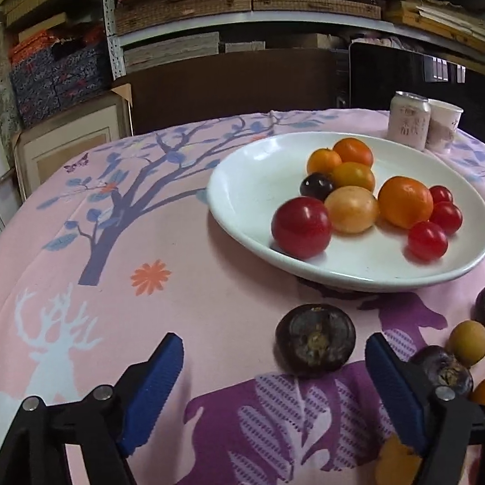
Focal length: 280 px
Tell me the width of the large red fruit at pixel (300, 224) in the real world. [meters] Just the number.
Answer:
0.037
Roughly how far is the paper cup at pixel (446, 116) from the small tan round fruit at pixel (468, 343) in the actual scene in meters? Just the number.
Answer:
0.379
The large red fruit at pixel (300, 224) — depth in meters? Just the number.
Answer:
0.169
